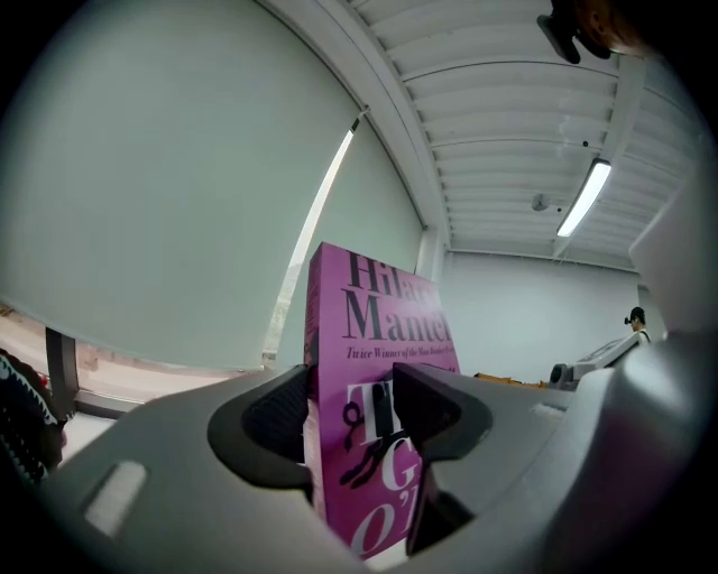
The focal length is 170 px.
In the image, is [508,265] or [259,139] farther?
[508,265]

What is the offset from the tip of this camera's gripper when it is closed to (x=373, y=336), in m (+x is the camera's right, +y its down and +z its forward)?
(0.005, -0.018, 0.001)

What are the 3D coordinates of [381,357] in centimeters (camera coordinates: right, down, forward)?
(1.9, 4.9, 10.7)

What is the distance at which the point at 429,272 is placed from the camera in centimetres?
217.8

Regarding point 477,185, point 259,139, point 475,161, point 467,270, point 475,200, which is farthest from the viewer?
point 467,270

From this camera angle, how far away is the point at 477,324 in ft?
8.188

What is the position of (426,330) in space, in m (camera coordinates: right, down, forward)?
(0.062, 0.039, 0.133)

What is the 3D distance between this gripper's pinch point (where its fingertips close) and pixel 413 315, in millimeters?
54

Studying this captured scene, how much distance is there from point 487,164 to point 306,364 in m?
2.340

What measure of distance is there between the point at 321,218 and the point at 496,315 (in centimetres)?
318.8

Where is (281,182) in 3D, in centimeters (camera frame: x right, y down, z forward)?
(-30.9, -43.5, 61.8)

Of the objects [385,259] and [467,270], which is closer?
[385,259]

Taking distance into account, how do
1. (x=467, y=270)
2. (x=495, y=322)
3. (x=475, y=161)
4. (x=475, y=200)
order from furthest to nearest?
(x=467, y=270)
(x=495, y=322)
(x=475, y=200)
(x=475, y=161)

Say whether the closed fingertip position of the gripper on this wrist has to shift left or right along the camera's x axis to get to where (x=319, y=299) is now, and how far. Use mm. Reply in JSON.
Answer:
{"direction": "left", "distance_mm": 30}

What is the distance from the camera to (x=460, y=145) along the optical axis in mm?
1247

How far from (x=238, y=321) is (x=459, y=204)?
2.781 m

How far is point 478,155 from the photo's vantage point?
49.66 inches

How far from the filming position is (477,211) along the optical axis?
6.660 ft

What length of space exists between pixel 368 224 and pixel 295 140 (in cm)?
71.4

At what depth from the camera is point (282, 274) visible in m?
0.688

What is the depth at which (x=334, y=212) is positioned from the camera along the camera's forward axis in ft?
2.932

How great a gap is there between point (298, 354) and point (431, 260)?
2.086m

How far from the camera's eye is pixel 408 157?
4.520 ft

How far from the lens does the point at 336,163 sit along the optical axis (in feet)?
2.774

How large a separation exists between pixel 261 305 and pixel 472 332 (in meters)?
3.146

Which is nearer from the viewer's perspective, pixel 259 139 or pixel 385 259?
pixel 259 139

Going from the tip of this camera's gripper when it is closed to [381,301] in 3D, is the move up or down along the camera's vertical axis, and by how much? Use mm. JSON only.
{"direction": "up", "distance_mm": 41}
